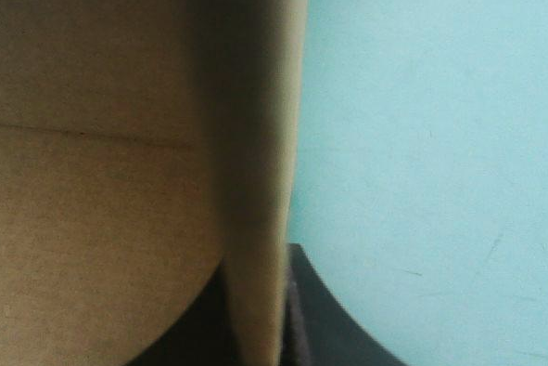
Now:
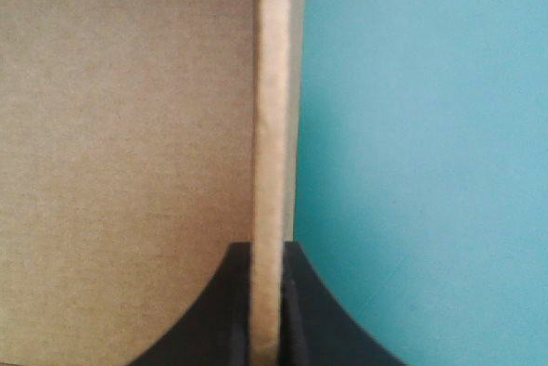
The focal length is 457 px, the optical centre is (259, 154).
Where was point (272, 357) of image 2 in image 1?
on the gripper
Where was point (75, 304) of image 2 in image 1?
out of view
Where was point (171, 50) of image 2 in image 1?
out of view
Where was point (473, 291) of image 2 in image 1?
[524, 56]
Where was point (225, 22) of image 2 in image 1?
out of view
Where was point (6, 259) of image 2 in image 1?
out of view
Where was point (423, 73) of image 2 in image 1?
out of view
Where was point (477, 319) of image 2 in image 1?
[531, 85]
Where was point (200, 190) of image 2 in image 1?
out of view
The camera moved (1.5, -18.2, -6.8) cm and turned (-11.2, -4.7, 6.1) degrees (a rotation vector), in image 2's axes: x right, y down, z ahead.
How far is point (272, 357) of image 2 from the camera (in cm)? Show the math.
In image 1: it moves with the camera, so can't triangulate
Depth: about 8.5 cm
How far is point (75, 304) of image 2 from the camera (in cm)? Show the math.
In image 1: out of view, so can't triangulate
Depth: about 18.7 cm
